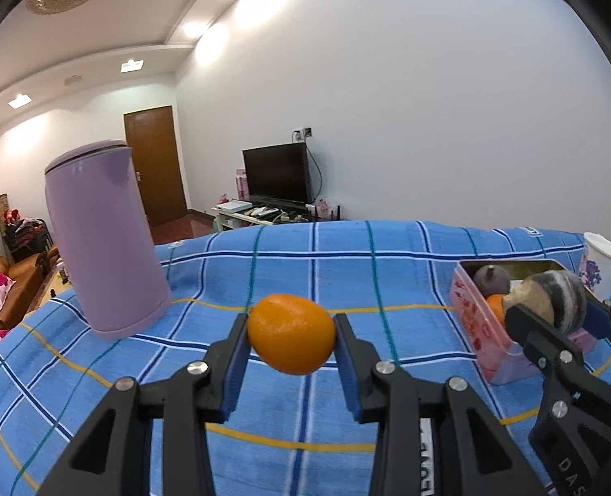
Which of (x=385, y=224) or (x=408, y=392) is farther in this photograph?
(x=385, y=224)

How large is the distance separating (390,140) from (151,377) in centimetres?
148.7

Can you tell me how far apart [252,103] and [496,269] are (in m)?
2.41

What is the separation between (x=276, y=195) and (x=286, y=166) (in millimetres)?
276

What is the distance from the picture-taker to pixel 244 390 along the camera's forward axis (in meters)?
0.18

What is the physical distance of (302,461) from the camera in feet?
0.39

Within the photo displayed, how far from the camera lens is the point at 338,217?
5.140ft

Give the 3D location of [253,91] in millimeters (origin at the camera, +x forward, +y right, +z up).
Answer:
(1983, -466, 1482)

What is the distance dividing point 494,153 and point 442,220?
1.584 ft

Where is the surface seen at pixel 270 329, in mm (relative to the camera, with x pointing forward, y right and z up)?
(94, -14, -32)

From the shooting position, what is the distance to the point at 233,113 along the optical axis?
2304mm

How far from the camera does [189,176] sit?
12.395ft

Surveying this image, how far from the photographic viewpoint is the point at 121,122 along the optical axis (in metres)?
2.90

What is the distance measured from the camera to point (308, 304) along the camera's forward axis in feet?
0.35

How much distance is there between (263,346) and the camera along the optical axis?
94 mm

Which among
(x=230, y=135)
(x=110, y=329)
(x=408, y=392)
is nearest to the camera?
(x=408, y=392)

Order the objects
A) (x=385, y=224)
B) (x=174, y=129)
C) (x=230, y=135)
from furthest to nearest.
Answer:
(x=174, y=129) → (x=230, y=135) → (x=385, y=224)

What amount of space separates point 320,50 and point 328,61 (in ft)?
0.42

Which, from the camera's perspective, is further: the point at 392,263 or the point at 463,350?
the point at 392,263

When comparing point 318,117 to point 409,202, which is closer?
point 409,202

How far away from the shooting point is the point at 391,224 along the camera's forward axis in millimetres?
342

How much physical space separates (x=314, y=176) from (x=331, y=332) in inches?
71.22

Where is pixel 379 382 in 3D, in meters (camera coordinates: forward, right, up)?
(0.070, 0.025, -0.043)
